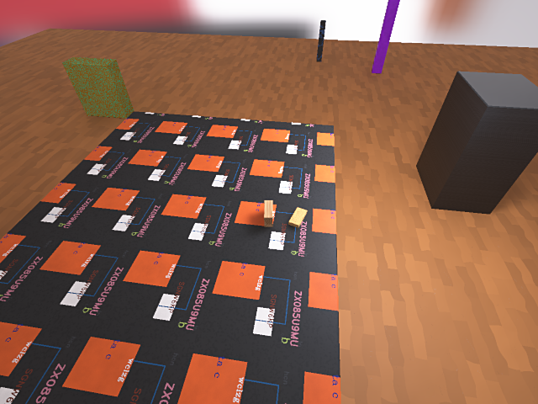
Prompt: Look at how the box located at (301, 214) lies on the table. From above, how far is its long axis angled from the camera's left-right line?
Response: 64 deg

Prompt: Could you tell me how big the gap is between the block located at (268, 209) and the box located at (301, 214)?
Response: 4.3 centimetres

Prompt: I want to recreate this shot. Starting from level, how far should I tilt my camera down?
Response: 44 deg

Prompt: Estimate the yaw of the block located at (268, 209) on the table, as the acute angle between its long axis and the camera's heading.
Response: 0 deg

